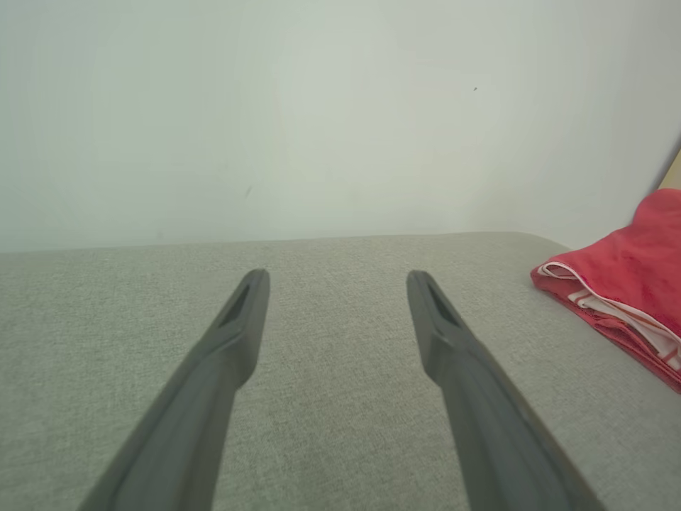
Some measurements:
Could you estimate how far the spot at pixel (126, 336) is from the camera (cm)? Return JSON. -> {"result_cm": 19.0}
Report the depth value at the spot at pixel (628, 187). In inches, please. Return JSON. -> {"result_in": 41.2}
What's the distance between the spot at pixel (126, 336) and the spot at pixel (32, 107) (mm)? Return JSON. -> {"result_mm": 337}
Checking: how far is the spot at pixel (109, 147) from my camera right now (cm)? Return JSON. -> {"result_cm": 40.0}
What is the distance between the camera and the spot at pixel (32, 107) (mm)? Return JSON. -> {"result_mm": 350}
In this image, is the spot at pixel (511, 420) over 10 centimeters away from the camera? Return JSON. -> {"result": false}
